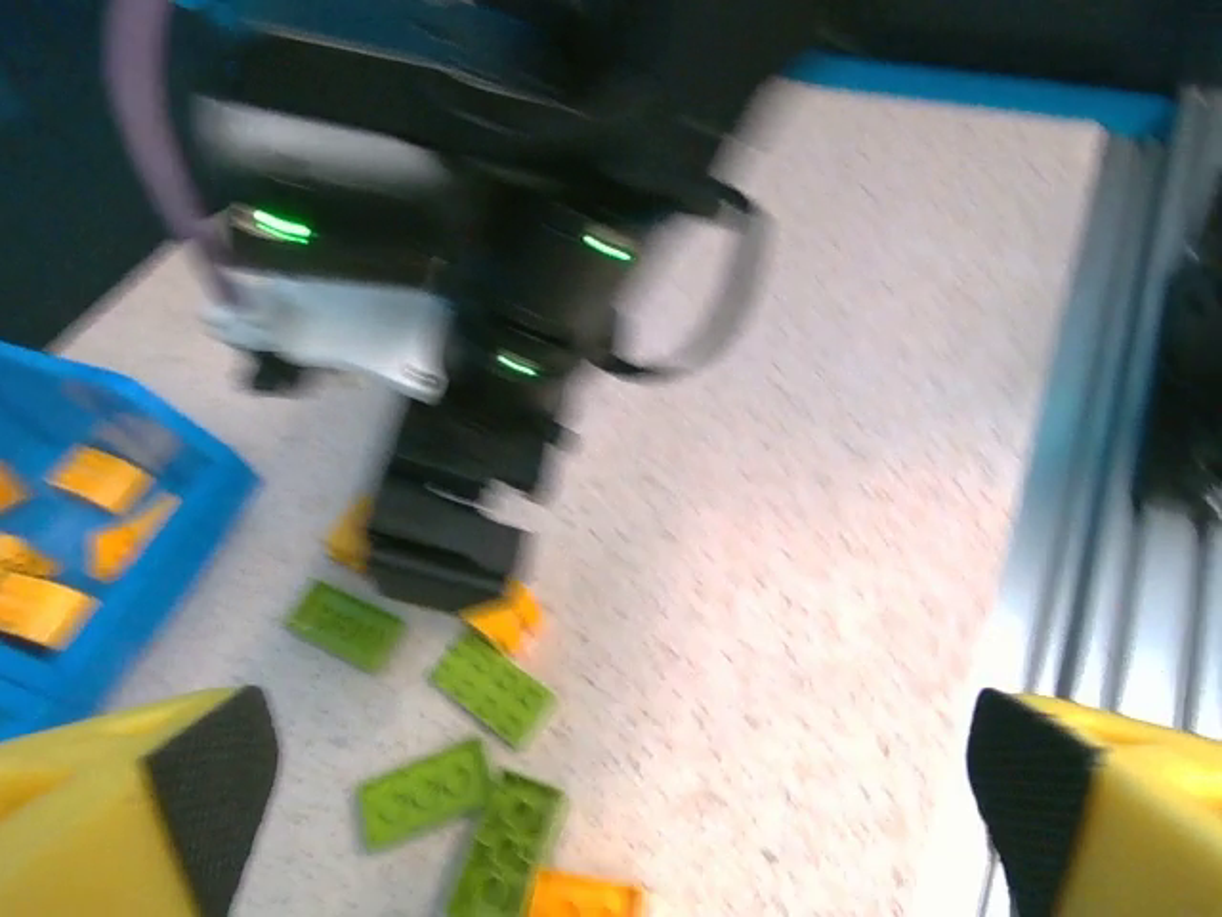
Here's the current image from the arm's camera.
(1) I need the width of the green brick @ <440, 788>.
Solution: approx. 34 millimeters
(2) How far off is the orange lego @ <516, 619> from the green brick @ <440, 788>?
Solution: approx. 87 millimeters
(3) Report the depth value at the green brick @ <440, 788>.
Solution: approx. 354 millimeters
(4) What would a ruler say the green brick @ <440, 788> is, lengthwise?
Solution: approx. 63 millimeters
